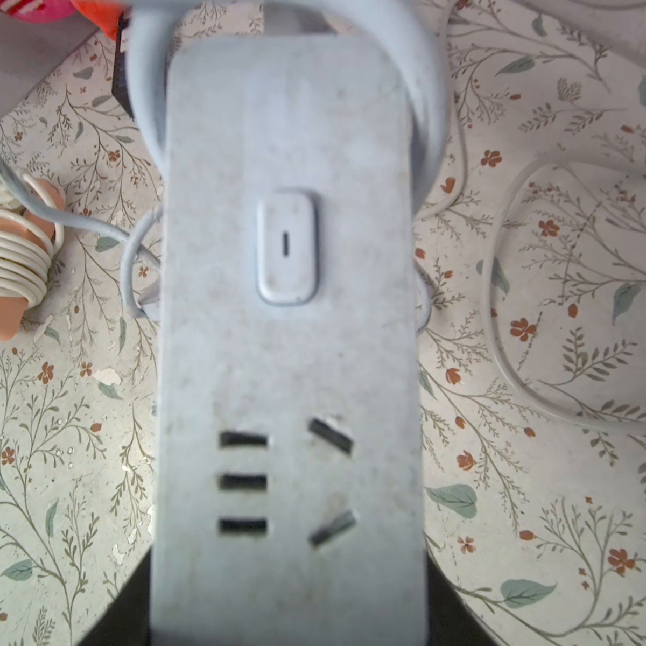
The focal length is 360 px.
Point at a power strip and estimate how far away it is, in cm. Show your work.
Position in the image: (289, 557)
Endpoints: (161, 340), (415, 340)
Size in pixels = 415 - 161 = 254 px
Physical size ≈ 4.4 cm
Distance = focal length * physical size / size in pixels = 360 * 4.4 / 254 = 6.2 cm
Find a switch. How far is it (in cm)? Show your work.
Position in the image: (286, 265)
Endpoints: (286, 305), (288, 190)
Size in pixels = sqrt((288 - 286)^2 + (305 - 190)^2) = 115 px
Physical size ≈ 1.9 cm
Distance = focal length * physical size / size in pixels = 360 * 1.9 / 115 = 5.9 cm
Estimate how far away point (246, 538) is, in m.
0.059
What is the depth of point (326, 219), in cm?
6.5
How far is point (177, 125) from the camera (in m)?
0.067
